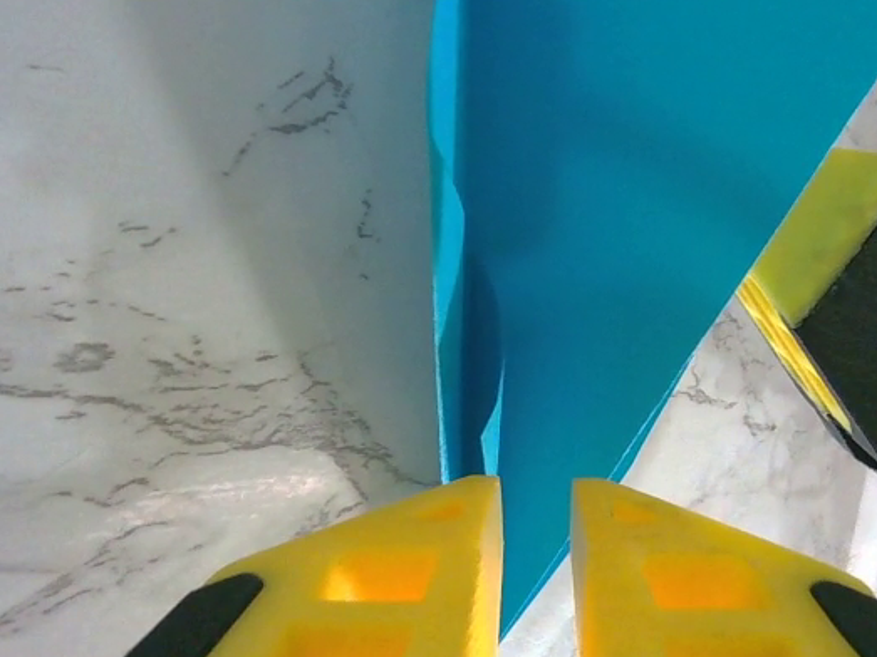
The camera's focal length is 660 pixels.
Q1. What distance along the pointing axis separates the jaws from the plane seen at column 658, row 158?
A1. Roughly 0.036 m.

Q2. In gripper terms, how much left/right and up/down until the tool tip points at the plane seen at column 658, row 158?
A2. Right by 0.019 m and up by 0.041 m.

